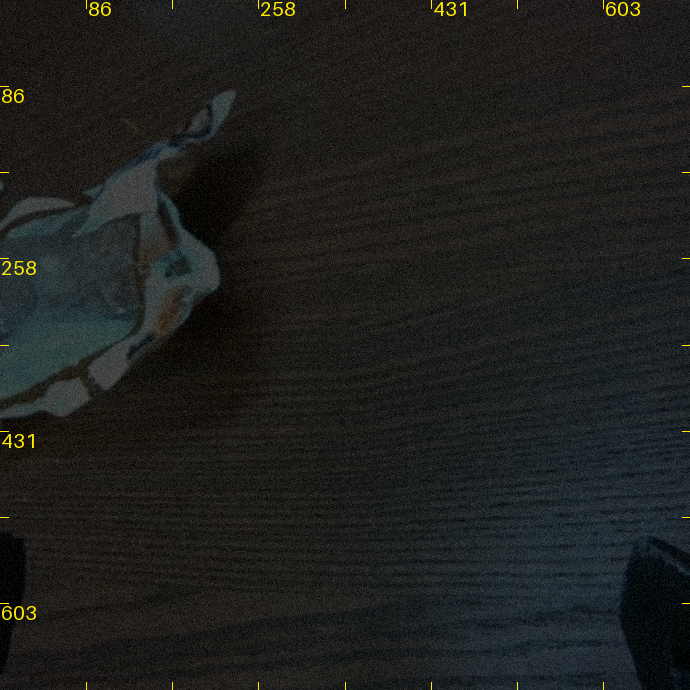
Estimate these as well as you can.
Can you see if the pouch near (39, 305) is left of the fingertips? yep
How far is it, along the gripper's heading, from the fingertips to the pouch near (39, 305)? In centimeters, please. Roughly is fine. 15 centimeters
